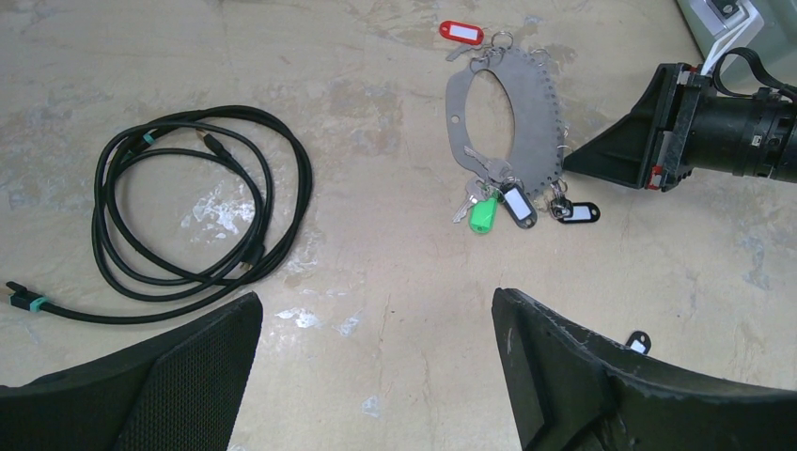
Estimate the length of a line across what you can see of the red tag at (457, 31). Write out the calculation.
True span ~ 4.8 cm
Endpoints: (439, 27), (482, 37)
Apparent span = sqrt((482 - 439)**2 + (37 - 27)**2) = 44 px
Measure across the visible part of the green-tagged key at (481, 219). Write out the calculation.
True span ~ 3.3 cm
Endpoints: (479, 232), (485, 200)
Apparent span = sqrt((485 - 479)**2 + (232 - 200)**2) = 33 px
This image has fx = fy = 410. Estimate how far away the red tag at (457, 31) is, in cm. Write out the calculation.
Depth = focal length * true span / apparent span = 410 * 4.8 / 44 = 44.7 cm
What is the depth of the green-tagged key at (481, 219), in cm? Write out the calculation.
Depth = focal length * true span / apparent span = 410 * 3.3 / 33 = 41.0 cm
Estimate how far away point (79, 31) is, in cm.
38.0
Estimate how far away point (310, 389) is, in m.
0.337
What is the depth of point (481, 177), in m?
0.402
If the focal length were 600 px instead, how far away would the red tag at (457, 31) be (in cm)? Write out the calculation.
Depth = focal length * true span / apparent span = 600 * 4.8 / 44 = 65.5 cm
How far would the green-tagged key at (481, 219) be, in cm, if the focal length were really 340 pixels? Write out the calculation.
Depth = focal length * true span / apparent span = 340 * 3.3 / 33 = 34.0 cm
